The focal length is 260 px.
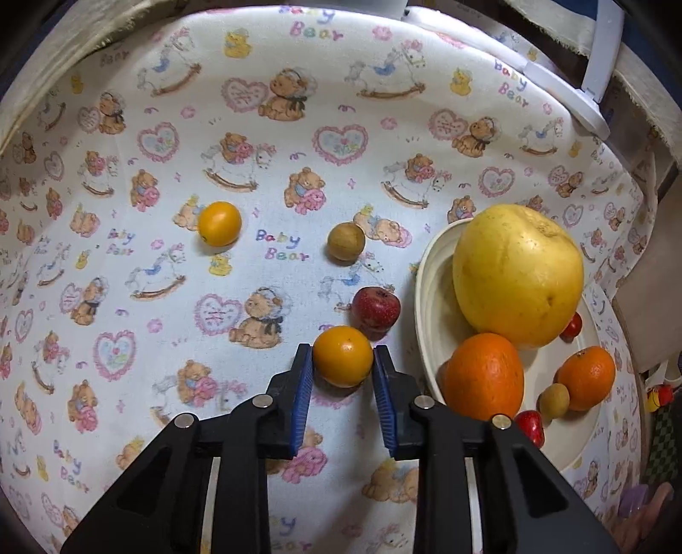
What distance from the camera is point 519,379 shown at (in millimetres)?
98

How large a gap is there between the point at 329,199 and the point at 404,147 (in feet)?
0.219

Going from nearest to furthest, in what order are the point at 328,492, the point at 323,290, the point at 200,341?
the point at 328,492, the point at 200,341, the point at 323,290

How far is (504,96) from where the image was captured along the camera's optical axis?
4.50 inches

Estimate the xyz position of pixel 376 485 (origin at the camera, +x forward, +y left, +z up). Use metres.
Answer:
(0.101, -0.018, -0.099)

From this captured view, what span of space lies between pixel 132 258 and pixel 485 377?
224 millimetres

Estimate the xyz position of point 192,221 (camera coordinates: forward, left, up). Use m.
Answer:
(0.167, 0.108, 0.046)

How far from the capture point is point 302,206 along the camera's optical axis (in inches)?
7.21

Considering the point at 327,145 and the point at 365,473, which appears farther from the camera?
the point at 327,145

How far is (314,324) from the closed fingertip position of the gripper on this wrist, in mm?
23

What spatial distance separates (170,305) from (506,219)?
7.53 inches

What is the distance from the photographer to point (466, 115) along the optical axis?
133 mm

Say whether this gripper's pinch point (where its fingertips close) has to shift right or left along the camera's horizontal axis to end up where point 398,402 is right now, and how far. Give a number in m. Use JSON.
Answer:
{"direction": "right", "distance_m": 0.020}

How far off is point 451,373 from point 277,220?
147mm

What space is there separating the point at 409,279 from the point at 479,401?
96 mm

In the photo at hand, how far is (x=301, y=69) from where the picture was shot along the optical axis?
109 mm

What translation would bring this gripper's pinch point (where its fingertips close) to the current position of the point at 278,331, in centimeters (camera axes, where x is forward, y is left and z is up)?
(0.7, 3.3, 0.9)

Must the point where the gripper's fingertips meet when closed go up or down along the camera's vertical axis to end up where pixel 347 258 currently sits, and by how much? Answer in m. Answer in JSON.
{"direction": "up", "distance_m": 0.051}

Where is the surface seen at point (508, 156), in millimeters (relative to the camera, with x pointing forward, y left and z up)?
(157, -133, 101)

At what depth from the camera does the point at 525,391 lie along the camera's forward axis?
133 millimetres

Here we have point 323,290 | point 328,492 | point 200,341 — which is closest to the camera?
point 328,492

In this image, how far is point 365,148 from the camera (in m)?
0.162

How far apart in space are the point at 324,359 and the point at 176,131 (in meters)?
0.173

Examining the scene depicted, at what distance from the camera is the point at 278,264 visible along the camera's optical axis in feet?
0.530

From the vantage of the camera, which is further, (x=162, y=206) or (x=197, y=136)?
(x=162, y=206)

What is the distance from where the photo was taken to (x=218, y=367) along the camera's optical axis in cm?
12.1

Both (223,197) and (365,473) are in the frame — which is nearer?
(365,473)
